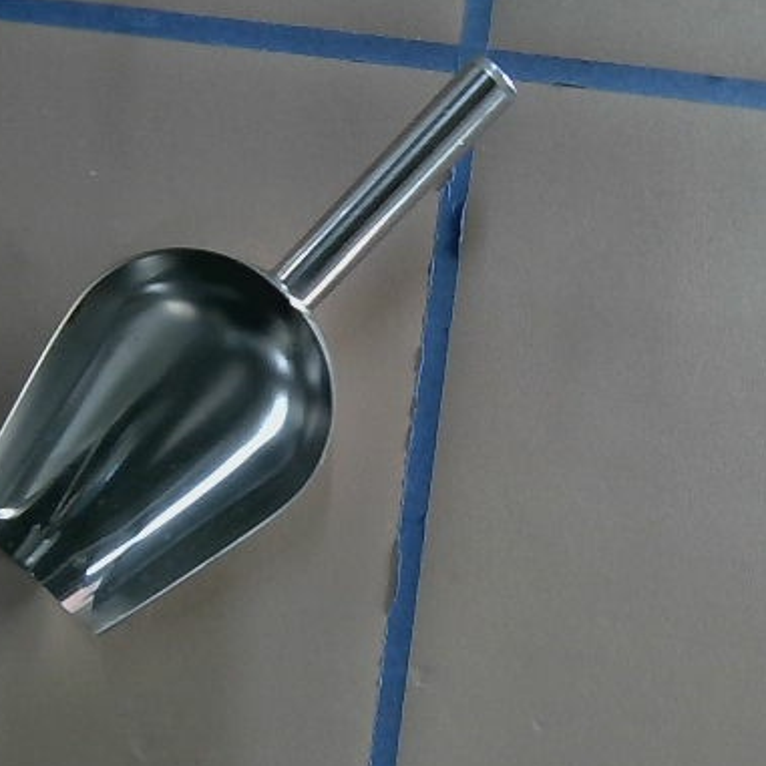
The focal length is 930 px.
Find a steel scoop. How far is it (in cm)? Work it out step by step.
Location: (165, 427)
Opposite edges: (26, 568), (496, 66)
Size in pixels = √((496 − 26)² + (568 − 66)²) = 688 px
Actual size ≈ 23.5 cm
Depth = focal length × actual size ÷ size in pixels = 930 × 23.5 ÷ 688 = 31.8 cm
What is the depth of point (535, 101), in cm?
34.0
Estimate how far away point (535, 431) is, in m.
0.35
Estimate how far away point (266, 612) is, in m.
0.35
